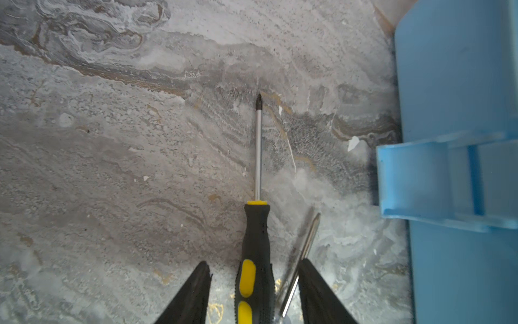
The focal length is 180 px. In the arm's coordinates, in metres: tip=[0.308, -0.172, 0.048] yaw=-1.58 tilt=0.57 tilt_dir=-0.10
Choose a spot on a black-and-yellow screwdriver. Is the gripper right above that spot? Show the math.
Black-and-yellow screwdriver: pixel (256, 238)
Going straight down, the gripper lands at: (250, 257)
Error right in the picture ≈ 0.004 m
Error up in the picture ≈ 0.010 m
Picture right, in the arm's axes = (cos(yaw), sin(yaw)) = (cos(-1.58), sin(-1.58)) = (-0.009, -1.000)
Picture up, in the arm's axes = (-sin(yaw), cos(yaw)) = (1.000, -0.009)
Move = error right * picture right + error up * picture up = 0.004 * (-0.009, -1.000) + 0.010 * (1.000, -0.009) = (0.010, -0.004) m
Goal = tip + move = (0.308, -0.172) + (0.010, -0.004) = (0.318, -0.176) m
Length of the move = sqrt(0.010^2 + (-0.004)^2) = 0.011 m
Lined up (within 0.02 m)? 0.011 < 0.02, so yes
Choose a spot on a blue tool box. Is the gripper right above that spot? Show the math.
Blue tool box: pixel (459, 70)
Going straight down, the gripper lands at: (250, 257)
Error right in the picture ≈ 0.111 m
Error up in the picture ≈ 0.098 m
Picture right, in the arm's axes = (cos(yaw), sin(yaw)) = (cos(-1.58), sin(-1.58)) = (-0.009, -1.000)
Picture up, in the arm's axes = (-sin(yaw), cos(yaw)) = (1.000, -0.009)
Move = error right * picture right + error up * picture up = 0.111 * (-0.009, -1.000) + 0.098 * (1.000, -0.009) = (0.097, -0.112) m
Goal = tip + move = (0.308, -0.172) + (0.097, -0.112) = (0.405, -0.284) m
Length of the move = sqrt(0.097^2 + (-0.112)^2) = 0.148 m
Lined up (within 0.02 m)? 0.148 >= 0.02, so no
